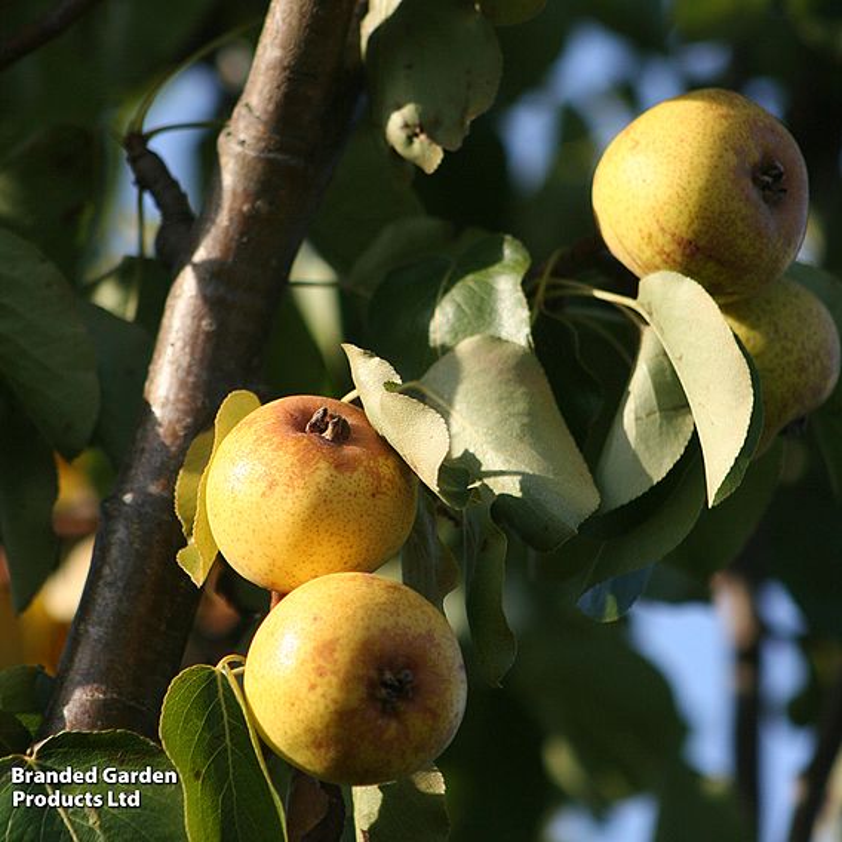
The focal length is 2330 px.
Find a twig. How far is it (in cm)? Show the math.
Position in the image: (163, 200)
Endpoints: (135, 132), (186, 261)
Span in the image = √((186 − 135)² + (261 − 132)²) = 139 px
Real span ≈ 4.6 cm
Distance = focal length × real span / span in the image = 2330 × 4.6 / 139 = 77.1 cm
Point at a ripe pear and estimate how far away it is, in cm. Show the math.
Position in the image: (356, 681)
Endpoints: (249, 648), (463, 710)
Span in the image = √((463 − 249)² + (710 − 648)²) = 223 px
Real span ≈ 5.6 cm
Distance = focal length × real span / span in the image = 2330 × 5.6 / 223 = 58.5 cm
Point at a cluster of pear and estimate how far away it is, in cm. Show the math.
Position in the image: (331, 607)
Endpoints: (280, 399), (384, 778)
Span in the image = √((384 − 280)² + (778 − 399)²) = 393 px
Real span ≈ 10.1 cm
Distance = focal length × real span / span in the image = 2330 × 10.1 / 393 = 59.9 cm
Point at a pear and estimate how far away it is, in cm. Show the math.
Position in the image: (704, 193)
Endpoints: (596, 169), (805, 215)
Span in the image = √((805 − 596)² + (215 − 169)²) = 214 px
Real span ≈ 6.4 cm
Distance = focal length × real span / span in the image = 2330 × 6.4 / 214 = 69.7 cm
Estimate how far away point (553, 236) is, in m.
1.093
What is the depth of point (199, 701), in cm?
61.4
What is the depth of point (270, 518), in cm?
60.8
